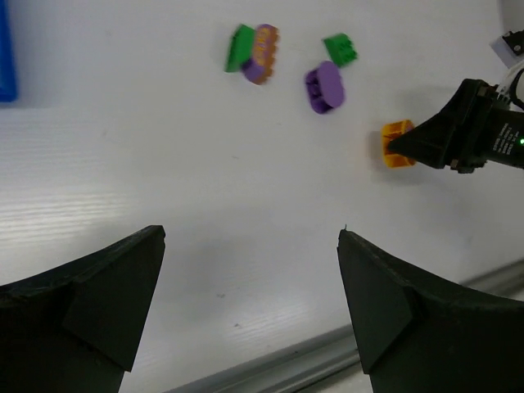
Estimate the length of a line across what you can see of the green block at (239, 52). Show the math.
Actual size ≈ 5.1 cm
Opposite edges: (236, 71), (245, 25)
Apparent size = sqrt((245 - 236)^2 + (71 - 25)^2) = 47 px
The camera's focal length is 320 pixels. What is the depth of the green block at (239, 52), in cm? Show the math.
Depth = focal length * actual size / apparent size = 320 * 5.1 / 47 = 34.7 cm
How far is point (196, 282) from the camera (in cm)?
35.1
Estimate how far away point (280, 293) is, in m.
0.397
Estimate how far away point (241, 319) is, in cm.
37.1
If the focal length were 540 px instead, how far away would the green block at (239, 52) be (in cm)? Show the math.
Depth = focal length * actual size / apparent size = 540 * 5.1 / 47 = 58.6 cm
